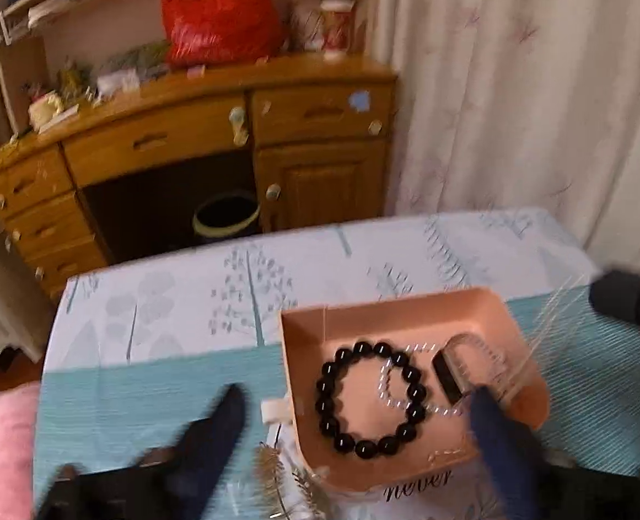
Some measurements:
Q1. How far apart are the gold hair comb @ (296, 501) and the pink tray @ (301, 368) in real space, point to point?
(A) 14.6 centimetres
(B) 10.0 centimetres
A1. B

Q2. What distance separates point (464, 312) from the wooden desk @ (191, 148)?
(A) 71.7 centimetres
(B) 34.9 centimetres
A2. A

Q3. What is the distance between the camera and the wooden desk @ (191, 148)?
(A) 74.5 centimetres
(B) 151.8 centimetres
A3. A

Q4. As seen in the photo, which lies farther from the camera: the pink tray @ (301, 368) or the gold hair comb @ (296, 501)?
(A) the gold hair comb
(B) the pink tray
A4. B

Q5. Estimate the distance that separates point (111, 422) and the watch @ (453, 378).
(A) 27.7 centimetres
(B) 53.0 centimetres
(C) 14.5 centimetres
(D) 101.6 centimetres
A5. A

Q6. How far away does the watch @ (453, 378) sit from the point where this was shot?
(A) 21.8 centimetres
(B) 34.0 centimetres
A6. A

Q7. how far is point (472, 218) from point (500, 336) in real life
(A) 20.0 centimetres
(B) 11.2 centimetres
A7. A

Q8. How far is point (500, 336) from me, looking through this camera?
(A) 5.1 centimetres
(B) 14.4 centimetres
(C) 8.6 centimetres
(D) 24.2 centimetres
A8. D

